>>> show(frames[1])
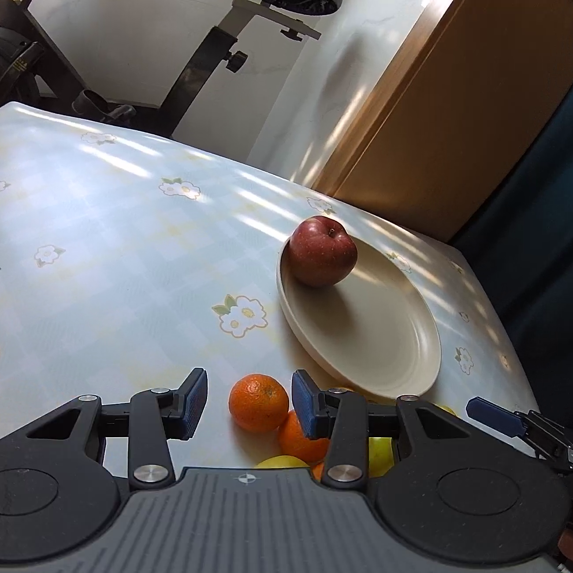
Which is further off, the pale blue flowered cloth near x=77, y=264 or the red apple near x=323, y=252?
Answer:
red apple
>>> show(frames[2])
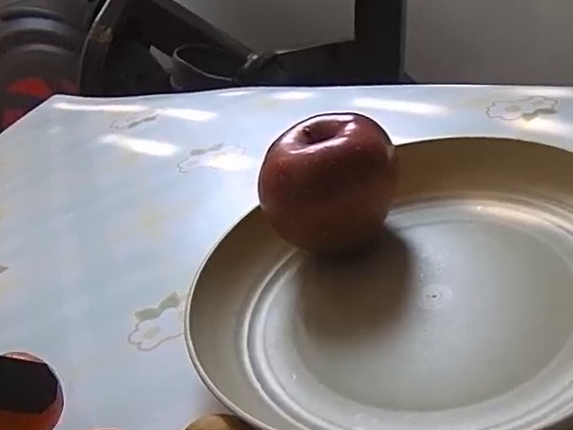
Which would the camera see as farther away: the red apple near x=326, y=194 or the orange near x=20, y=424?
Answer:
red apple
